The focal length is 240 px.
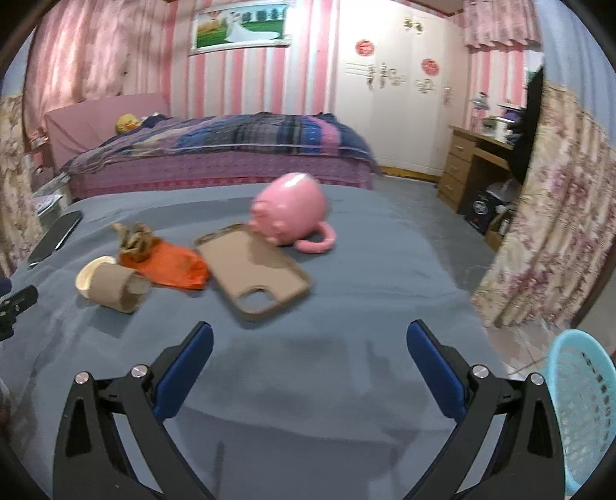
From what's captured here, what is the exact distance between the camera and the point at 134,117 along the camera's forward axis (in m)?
1.669

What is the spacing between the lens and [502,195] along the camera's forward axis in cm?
135.2

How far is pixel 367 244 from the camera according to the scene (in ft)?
0.964

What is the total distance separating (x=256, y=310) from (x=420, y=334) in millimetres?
141

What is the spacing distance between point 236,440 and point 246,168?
113.8 centimetres

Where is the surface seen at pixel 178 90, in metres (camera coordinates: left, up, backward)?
(1.745, 2.173, -2.278)

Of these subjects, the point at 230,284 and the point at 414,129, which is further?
the point at 414,129

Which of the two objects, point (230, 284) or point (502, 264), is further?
point (502, 264)

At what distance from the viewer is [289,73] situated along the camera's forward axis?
2.311 m

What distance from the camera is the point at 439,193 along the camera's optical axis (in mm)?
2036

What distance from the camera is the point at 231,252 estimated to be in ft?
0.854

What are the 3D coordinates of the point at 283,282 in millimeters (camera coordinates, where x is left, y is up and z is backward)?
(24, -29, -225)

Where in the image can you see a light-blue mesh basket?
(578, 403)

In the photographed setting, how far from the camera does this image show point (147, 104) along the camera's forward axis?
1.956 m

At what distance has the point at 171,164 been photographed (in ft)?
3.413

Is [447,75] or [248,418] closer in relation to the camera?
[248,418]

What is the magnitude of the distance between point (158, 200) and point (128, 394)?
1.275 feet

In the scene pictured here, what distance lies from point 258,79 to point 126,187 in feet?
7.292
